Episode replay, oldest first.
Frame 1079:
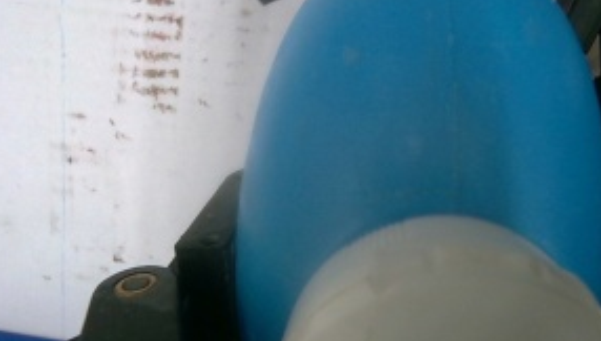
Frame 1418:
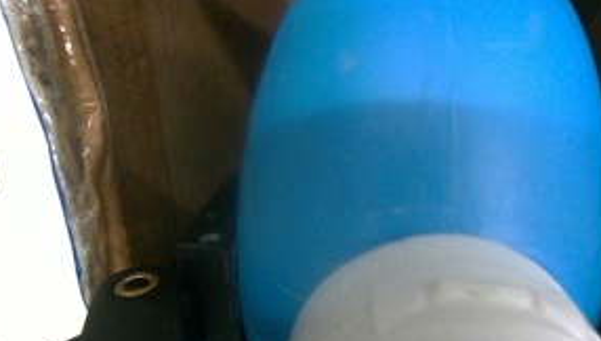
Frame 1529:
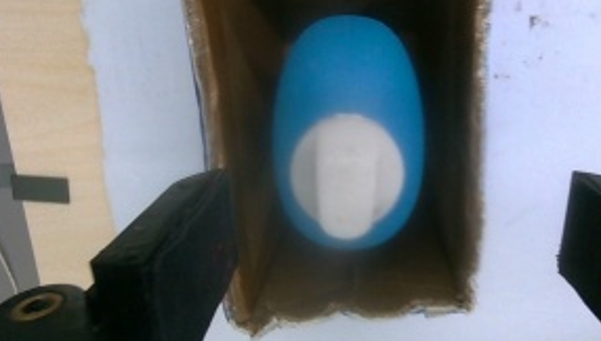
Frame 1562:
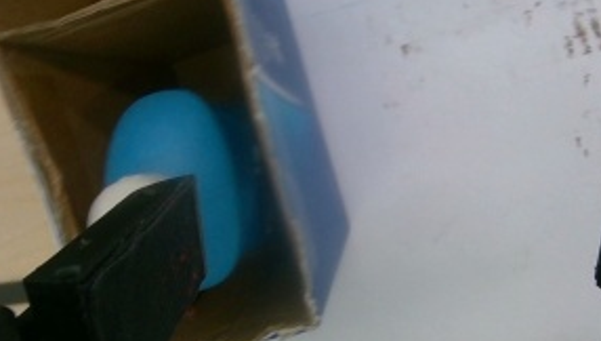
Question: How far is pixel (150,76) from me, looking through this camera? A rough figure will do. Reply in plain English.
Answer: 31 centimeters or so.

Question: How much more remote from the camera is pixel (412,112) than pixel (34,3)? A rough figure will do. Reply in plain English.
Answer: Something like 11 centimeters.

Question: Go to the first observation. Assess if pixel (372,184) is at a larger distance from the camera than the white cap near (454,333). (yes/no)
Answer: yes

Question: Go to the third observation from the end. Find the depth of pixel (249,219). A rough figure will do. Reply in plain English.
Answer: Approximately 8 centimeters.

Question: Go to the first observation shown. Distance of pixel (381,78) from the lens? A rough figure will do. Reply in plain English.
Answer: 8 centimeters from the camera.

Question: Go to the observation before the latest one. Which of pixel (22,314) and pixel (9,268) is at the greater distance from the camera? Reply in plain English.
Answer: Pixel (9,268) is the more distant one.

